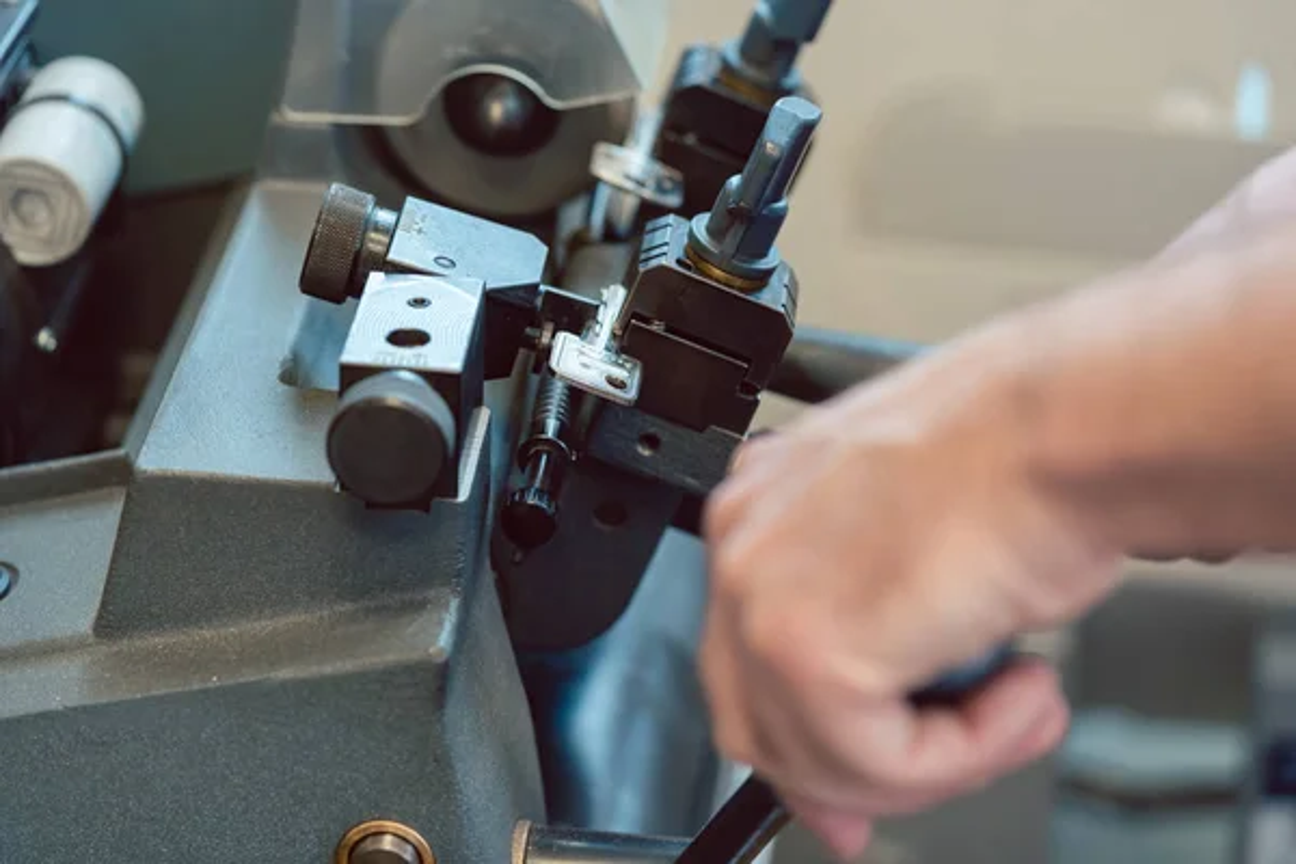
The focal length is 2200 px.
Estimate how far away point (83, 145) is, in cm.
69.6
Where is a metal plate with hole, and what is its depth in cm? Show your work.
Pixel: (413, 325)
Opposite edges: (346, 342), (480, 307)
Apparent size = √((480 − 346)² + (342 − 307)²) = 138 px
True size ≈ 3.4 cm
Depth = focal length × true size ÷ apparent size = 2200 × 3.4 ÷ 138 = 54.2 cm
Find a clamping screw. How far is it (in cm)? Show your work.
Pixel: (757, 199)
Opposite edges: (720, 273), (804, 100)
Apparent size = √((804 − 720)² + (273 − 100)²) = 192 px
True size ≈ 4.9 cm
Depth = focal length × true size ÷ apparent size = 2200 × 4.9 ÷ 192 = 56.1 cm
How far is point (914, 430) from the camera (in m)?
0.44
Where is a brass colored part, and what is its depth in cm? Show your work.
Pixel: (724, 275)
Opposite edges: (685, 255), (759, 290)
Apparent size = √((759 − 685)² + (290 − 255)²) = 82 px
True size ≈ 2.1 cm
Depth = focal length × true size ÷ apparent size = 2200 × 2.1 ÷ 82 = 56.3 cm
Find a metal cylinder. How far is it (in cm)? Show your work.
Pixel: (541, 467)
Opposite edges: (525, 547), (560, 381)
Apparent size = √((560 − 525)² + (547 − 381)²) = 170 px
True size ≈ 4.6 cm
Depth = focal length × true size ÷ apparent size = 2200 × 4.6 ÷ 170 = 59.5 cm
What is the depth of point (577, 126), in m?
0.72
